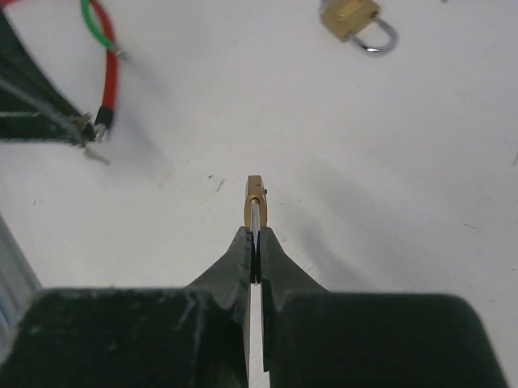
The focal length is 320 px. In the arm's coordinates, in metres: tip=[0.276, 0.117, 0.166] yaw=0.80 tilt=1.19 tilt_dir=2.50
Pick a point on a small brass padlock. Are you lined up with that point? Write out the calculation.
Small brass padlock: at (346, 16)
Going straight down, the gripper lands at: (308, 260)
Offset right in the image ≈ 0.053 m
Offset up in the image ≈ 0.244 m
Image right, in the arm's axes = (cos(yaw), sin(yaw)) = (cos(0.80), sin(0.80)) = (0.697, 0.717)
Image up, in the arm's axes = (-sin(yaw), cos(yaw)) = (-0.717, 0.697)
Move = offset right * image right + offset up * image up = 0.053 * (0.697, 0.717) + 0.244 * (-0.717, 0.697) = (-0.138, 0.208) m
New position = tip + move = (0.276, 0.117) + (-0.138, 0.208) = (0.138, 0.325) m
Distance to move = sqrt((-0.138)^2 + 0.208^2) = 0.250 m
Lined up (within 0.02 m)? 0.250 >= 0.02, so no
